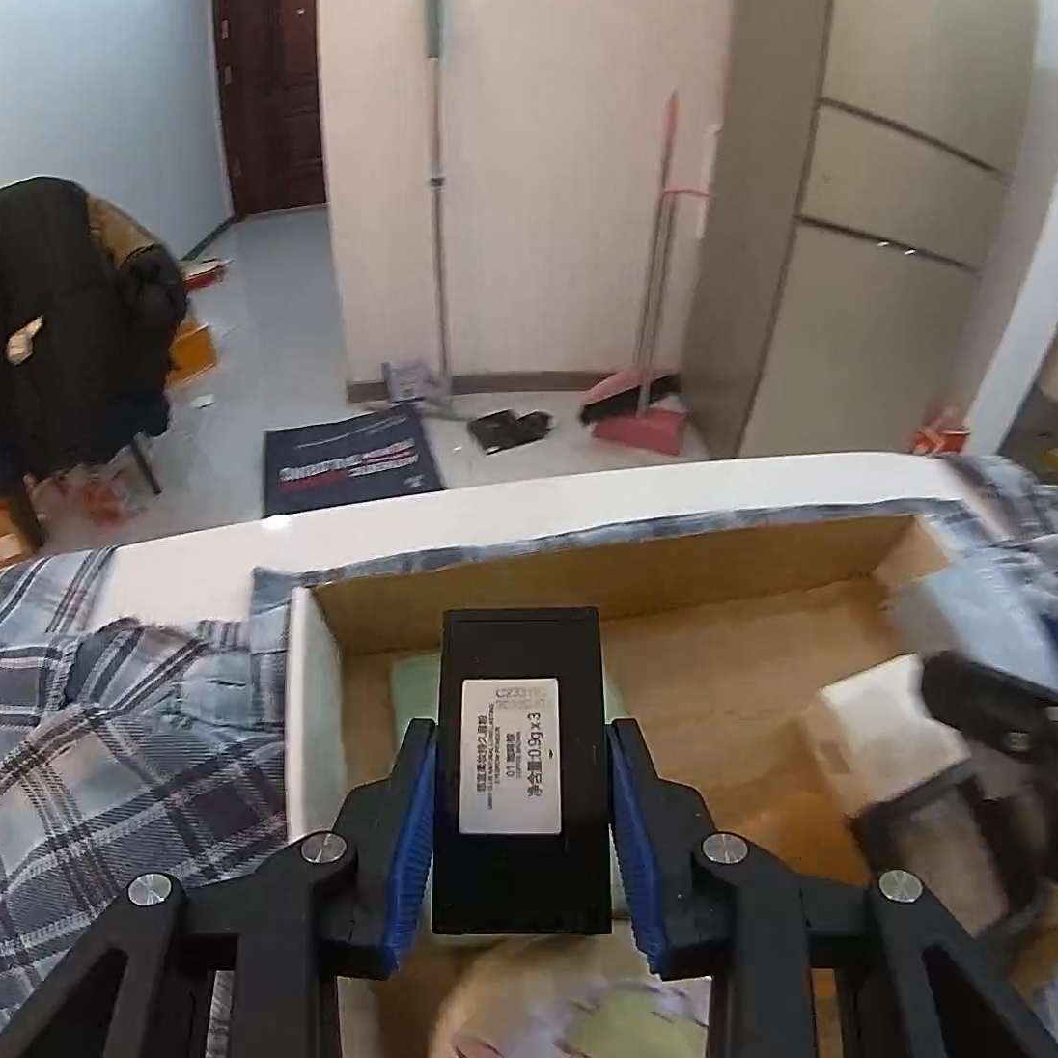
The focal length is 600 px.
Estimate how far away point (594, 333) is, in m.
1.505
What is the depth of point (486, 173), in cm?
114.7
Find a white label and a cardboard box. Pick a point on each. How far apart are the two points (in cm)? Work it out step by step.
White label: at (510, 725), depth ~ 11.3 cm
Cardboard box: at (724, 629), depth ~ 21.1 cm
Gap in the image plane ~ 7.8 cm
Depth gap = 21.1 - 11.3 = 9.8 cm
Distance = sqrt(gap in the image plane**2 + depth gap**2) = sqrt(7.8**2 + 9.8**2) = 12.5 cm
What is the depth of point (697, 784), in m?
0.174
